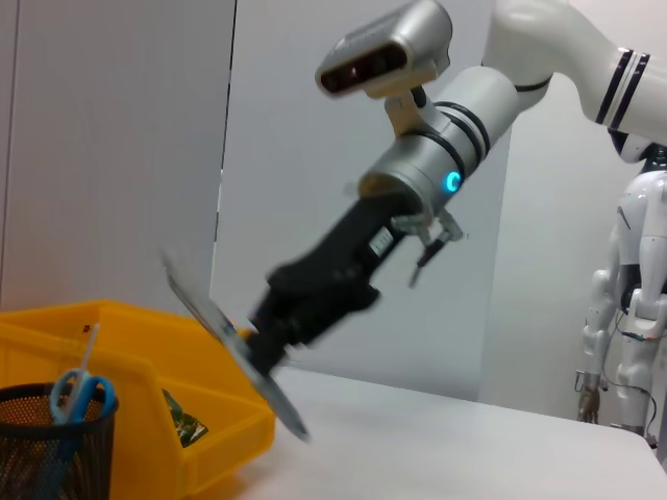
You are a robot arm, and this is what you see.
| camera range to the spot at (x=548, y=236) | 242 centimetres |
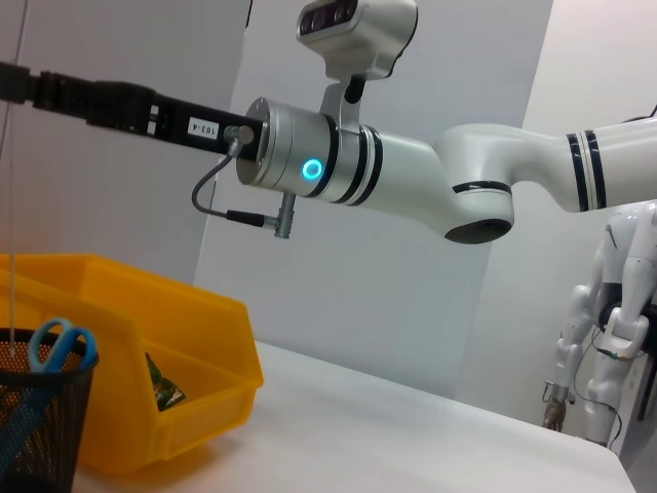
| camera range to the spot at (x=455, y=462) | 61 centimetres |
